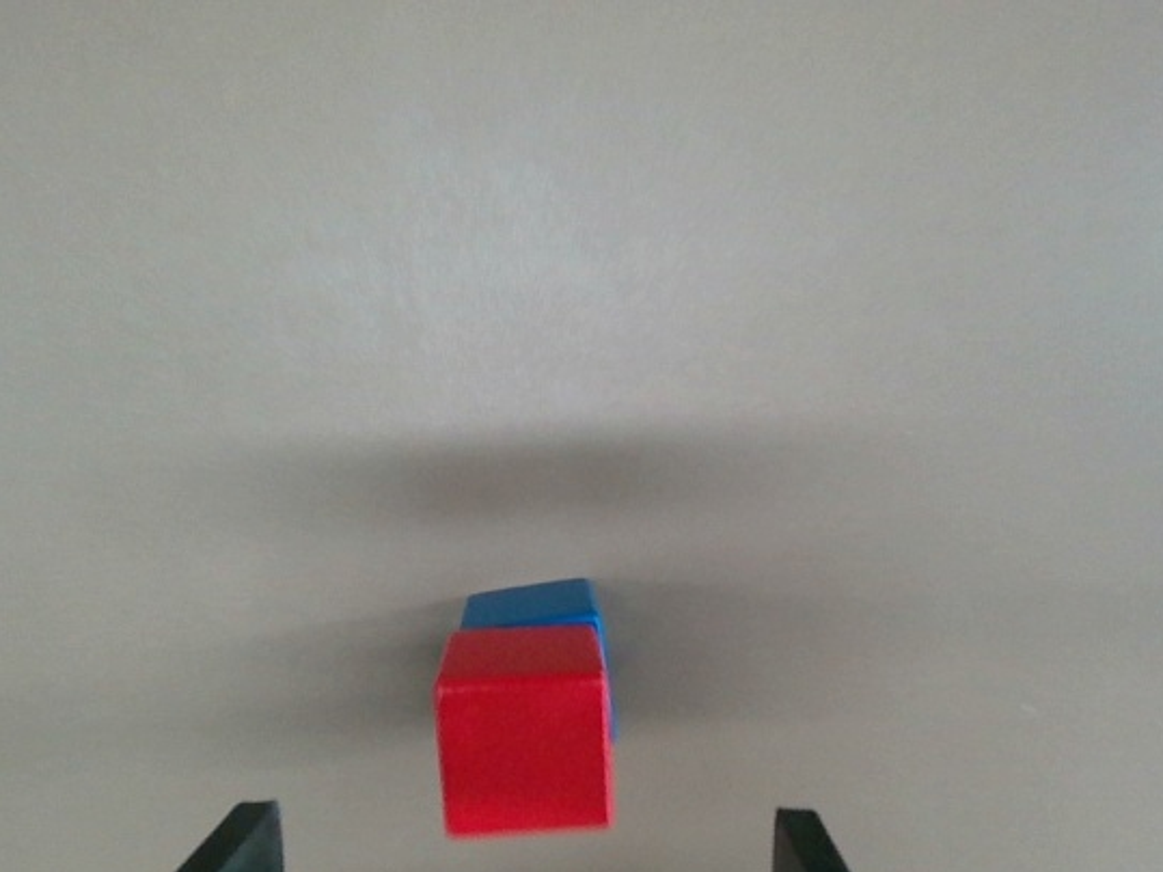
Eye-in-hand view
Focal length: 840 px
will need to grip the red block at pixel (525, 728), how wide is it
[cm] Reply in plain English. Approximately 4.8 centimeters.
From where the camera stands, is the red block at pixel (525, 728) or the blue block at pixel (534, 603) closer? Reply in plain English. The red block is closer to the camera.
